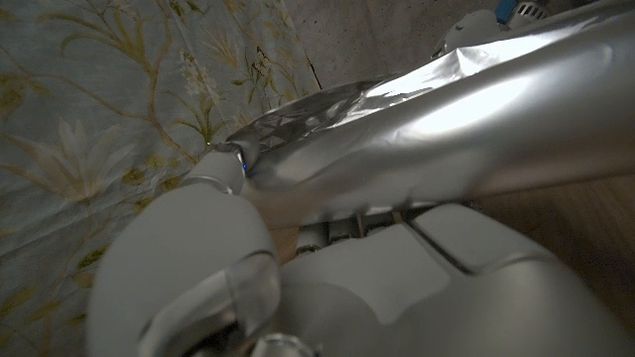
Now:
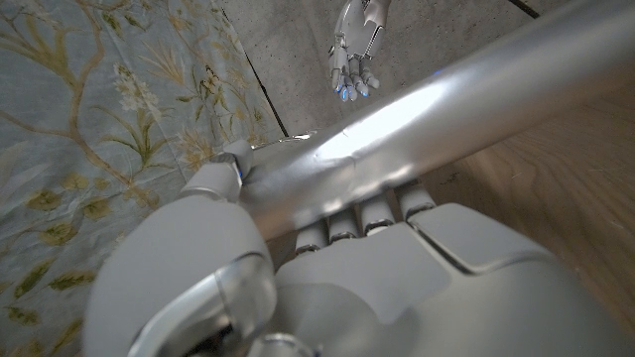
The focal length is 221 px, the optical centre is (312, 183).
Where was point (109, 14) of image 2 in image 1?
[175, 1]
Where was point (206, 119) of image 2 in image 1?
[258, 102]
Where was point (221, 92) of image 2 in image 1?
[271, 74]
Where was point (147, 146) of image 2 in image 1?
[208, 128]
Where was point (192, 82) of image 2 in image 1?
[245, 65]
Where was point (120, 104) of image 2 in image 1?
[186, 89]
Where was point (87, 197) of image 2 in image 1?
[164, 175]
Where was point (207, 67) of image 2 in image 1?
[258, 49]
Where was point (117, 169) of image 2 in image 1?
[186, 149]
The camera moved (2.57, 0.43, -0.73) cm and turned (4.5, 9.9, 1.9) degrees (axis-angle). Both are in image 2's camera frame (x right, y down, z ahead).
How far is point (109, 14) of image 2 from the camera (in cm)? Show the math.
In image 1: (175, 1)
Lens distortion: small, but non-square pixels can throw off triangulation
Depth ≈ 42.2 cm
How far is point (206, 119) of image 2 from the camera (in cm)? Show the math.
In image 1: (258, 102)
Lens distortion: small, but non-square pixels can throw off triangulation
Depth ≈ 57.0 cm
